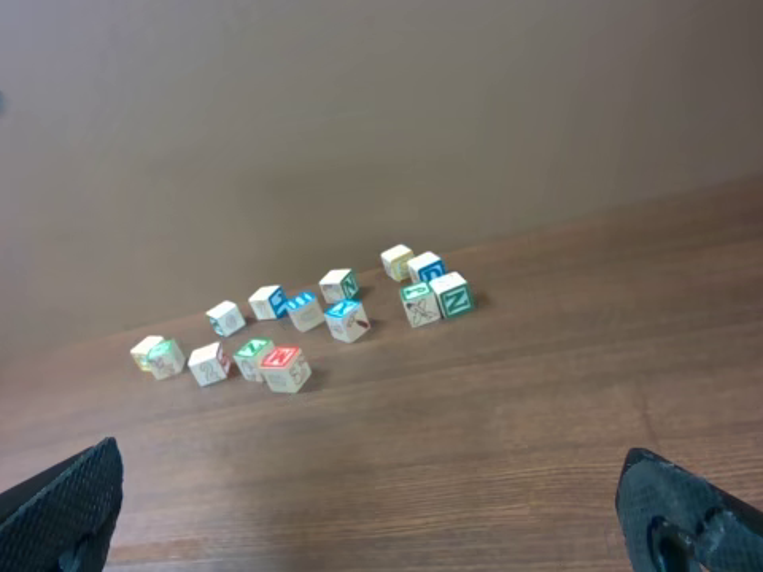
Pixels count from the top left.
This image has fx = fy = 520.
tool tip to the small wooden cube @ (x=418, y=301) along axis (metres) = 0.36
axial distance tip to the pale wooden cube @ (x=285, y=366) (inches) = 12
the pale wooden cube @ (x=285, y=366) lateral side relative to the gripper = left
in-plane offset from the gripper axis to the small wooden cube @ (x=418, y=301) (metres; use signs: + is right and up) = 0.04, -0.14
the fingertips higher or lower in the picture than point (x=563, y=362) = lower
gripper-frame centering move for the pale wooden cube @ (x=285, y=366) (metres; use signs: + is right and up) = -0.08, -0.18
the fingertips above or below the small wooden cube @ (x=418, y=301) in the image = below
